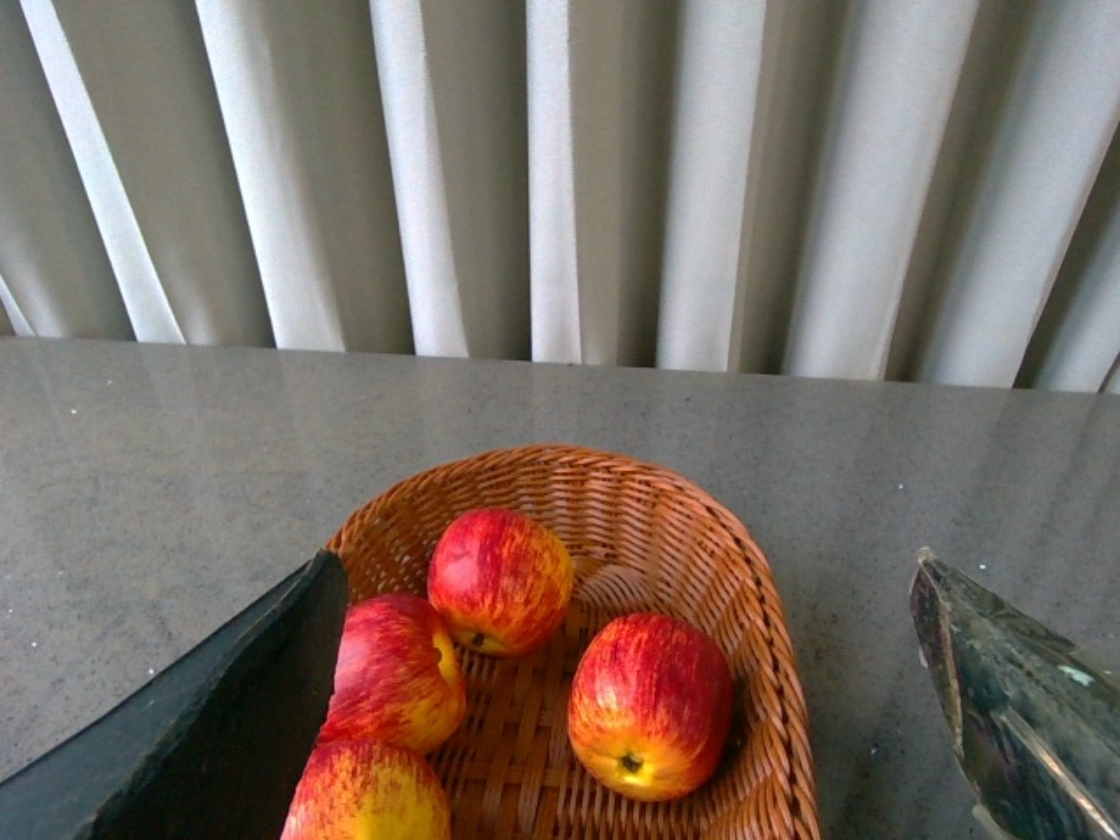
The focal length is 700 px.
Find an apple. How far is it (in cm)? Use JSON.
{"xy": [651, 699], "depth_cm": 27.2}
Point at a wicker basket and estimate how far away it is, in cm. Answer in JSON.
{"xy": [651, 541], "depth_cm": 41.9}
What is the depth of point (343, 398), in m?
0.645
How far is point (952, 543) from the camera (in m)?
0.469
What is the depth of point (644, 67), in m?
0.562
